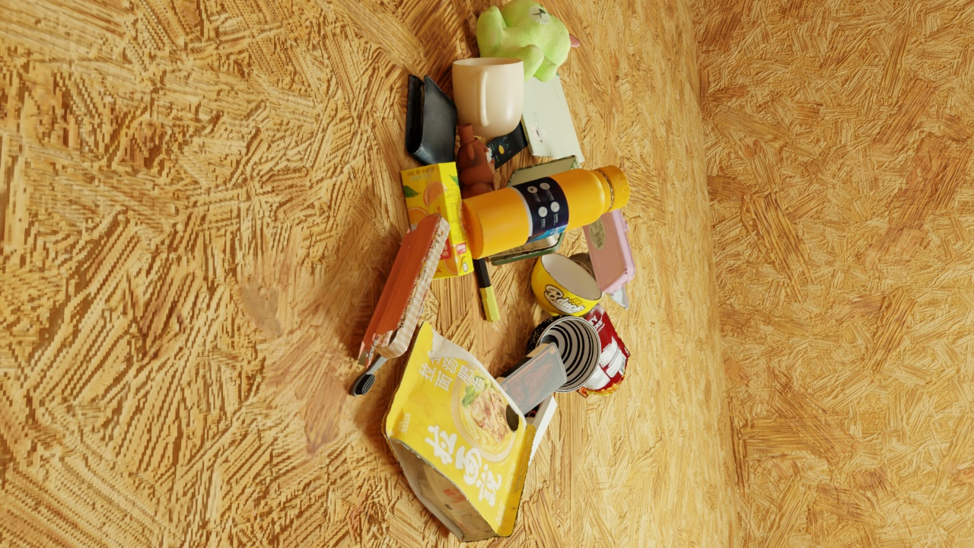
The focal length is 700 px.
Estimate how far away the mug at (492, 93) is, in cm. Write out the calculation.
Edges: (488, 57), (488, 138)
Actual size ~ 10.8 cm
Apparent size = 138 - 57 = 81 px
Distance = focal length * actual size / apparent size = 700 * 10.8 / 81 = 93.3 cm
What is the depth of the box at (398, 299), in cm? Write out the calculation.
Edges: (429, 215), (367, 365)
Actual size ~ 17.3 cm
Apparent size = sqrt((429 - 367)**2 + (365 - 215)**2) = 162 px
Distance = focal length * actual size / apparent size = 700 * 17.3 / 162 = 74.8 cm
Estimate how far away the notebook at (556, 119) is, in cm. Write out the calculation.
Edges: (533, 77), (558, 158)
Actual size ~ 15.0 cm
Apparent size = sqrt((558 - 533)**2 + (158 - 77)**2) = 85 px
Distance = focal length * actual size / apparent size = 700 * 15.0 / 85 = 123.5 cm
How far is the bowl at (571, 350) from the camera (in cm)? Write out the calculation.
Edges: (563, 315), (563, 392)
Actual size ~ 12.0 cm
Apparent size = 392 - 315 = 77 px
Distance = focal length * actual size / apparent size = 700 * 12.0 / 77 = 109.1 cm
